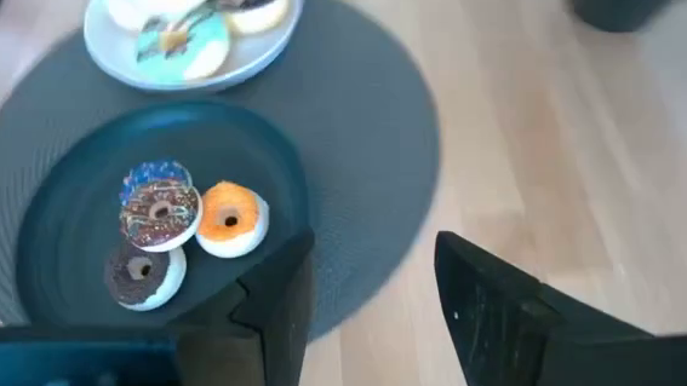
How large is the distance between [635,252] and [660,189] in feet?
0.191

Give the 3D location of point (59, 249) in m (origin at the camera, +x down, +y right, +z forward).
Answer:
(0.038, -0.191, 0.262)

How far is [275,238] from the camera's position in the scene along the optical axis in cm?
26.6

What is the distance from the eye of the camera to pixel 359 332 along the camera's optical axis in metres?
0.249

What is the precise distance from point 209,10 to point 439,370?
31.5cm

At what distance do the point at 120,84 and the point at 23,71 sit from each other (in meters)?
0.100

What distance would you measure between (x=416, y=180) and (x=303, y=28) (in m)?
0.183

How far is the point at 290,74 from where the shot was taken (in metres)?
0.338

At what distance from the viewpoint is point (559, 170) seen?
0.296 meters

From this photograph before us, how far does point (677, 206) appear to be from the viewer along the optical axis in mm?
280

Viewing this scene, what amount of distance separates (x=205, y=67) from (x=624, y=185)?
32.9 cm

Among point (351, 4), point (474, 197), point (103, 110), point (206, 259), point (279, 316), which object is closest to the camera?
point (279, 316)

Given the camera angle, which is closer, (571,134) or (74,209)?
(74,209)

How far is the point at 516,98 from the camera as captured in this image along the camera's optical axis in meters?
0.325

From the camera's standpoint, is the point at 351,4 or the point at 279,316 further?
the point at 351,4

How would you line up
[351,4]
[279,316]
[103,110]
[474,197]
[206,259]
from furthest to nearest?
[351,4], [103,110], [474,197], [206,259], [279,316]

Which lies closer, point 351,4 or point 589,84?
point 589,84

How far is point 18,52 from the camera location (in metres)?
0.362

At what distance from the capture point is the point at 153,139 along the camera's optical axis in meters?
0.296

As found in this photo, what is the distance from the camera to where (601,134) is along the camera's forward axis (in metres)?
0.308

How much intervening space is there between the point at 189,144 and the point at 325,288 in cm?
14.9

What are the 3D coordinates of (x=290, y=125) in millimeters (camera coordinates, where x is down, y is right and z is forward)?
(-55, -43, 316)

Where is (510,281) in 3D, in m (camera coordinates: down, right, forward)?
(0.017, 0.032, 0.076)
